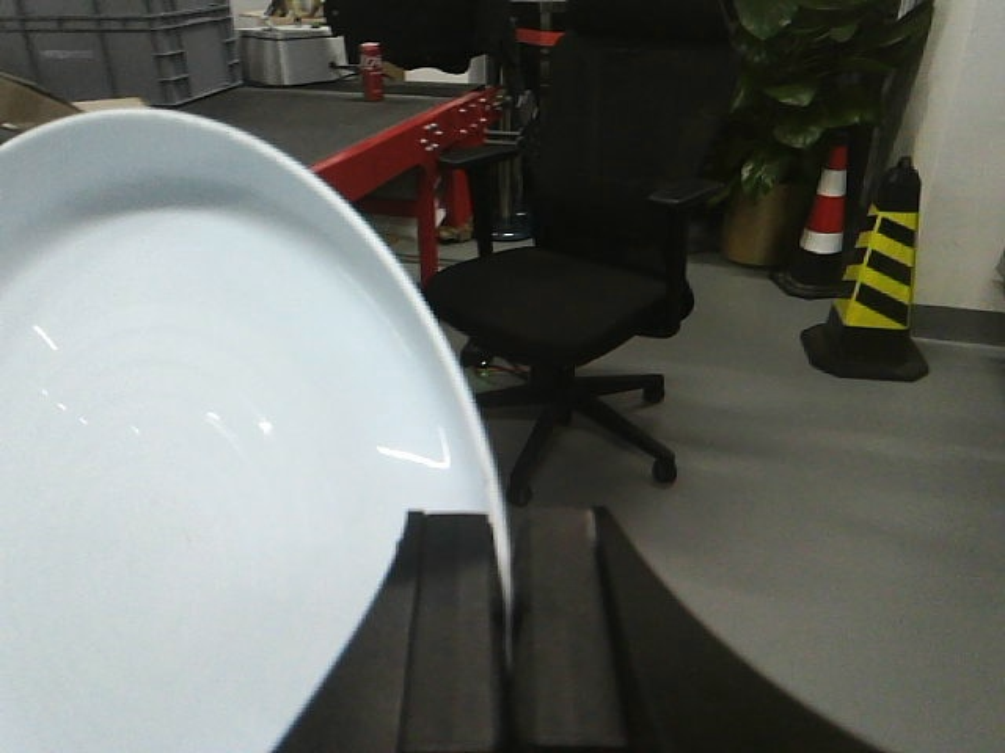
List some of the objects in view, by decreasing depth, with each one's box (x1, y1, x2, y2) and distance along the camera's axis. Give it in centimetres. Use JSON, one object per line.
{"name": "red white traffic cone", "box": [773, 140, 848, 298], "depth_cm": 276.1}
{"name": "green potted plant", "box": [716, 0, 933, 265], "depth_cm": 258.8}
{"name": "silver toolbox", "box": [240, 25, 347, 86], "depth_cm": 229.4}
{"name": "yellow black traffic cone", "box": [801, 157, 928, 381], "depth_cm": 226.9}
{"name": "red can", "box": [360, 42, 383, 102], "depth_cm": 204.4}
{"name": "gray plastic crate", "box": [0, 0, 240, 105], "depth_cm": 199.7}
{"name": "black office chair", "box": [424, 0, 735, 505], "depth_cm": 180.9}

